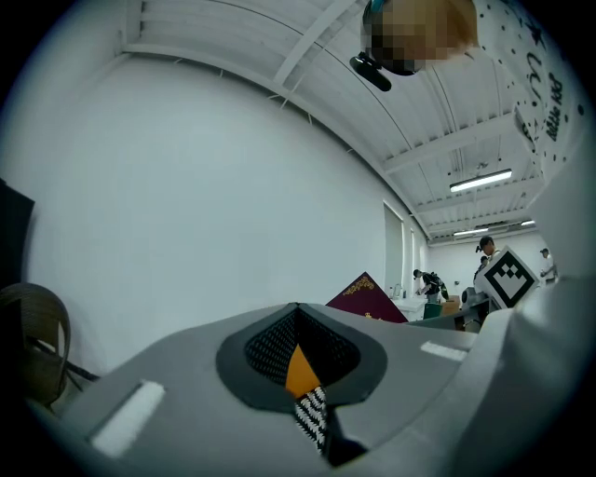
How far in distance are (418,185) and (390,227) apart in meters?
1.00

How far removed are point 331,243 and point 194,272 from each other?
1024 millimetres

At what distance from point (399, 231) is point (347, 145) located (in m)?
2.27

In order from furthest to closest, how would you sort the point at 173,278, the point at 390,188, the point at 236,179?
the point at 390,188, the point at 236,179, the point at 173,278

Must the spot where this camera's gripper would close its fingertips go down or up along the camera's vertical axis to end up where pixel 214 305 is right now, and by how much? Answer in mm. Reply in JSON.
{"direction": "down", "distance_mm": 320}

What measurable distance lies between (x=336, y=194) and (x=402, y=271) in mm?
2604

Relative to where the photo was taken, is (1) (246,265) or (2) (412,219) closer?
(1) (246,265)

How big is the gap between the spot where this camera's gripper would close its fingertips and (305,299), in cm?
97.0

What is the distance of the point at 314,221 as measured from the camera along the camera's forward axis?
113.2 centimetres

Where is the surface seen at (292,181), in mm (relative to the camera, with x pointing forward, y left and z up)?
(1071, 31, 445)

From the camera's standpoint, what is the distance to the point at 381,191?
2010 millimetres

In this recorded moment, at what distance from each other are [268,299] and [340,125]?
1.94 metres

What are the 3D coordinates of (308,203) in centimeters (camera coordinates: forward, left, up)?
(112.7, -9.7, 27.5)

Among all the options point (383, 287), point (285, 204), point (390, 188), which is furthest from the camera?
point (390, 188)

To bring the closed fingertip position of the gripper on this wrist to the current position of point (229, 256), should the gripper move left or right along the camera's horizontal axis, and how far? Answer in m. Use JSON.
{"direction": "left", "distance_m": 0.392}

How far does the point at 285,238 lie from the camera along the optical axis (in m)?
0.97

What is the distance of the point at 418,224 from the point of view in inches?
130.08

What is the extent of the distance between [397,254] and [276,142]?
9.438ft

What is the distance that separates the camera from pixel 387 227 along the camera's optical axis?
7.648 ft

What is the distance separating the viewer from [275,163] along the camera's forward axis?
100.4cm

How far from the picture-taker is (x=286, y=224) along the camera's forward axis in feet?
3.24

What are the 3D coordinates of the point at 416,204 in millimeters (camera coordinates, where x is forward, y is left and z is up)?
(2688, -2831, 774)

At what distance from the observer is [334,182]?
1.36 m

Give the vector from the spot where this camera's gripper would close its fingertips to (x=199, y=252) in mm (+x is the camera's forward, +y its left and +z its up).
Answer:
(557, 529, -32)

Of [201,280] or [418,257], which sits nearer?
[201,280]

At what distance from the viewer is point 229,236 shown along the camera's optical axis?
30.31 inches

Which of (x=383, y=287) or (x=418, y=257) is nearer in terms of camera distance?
(x=383, y=287)
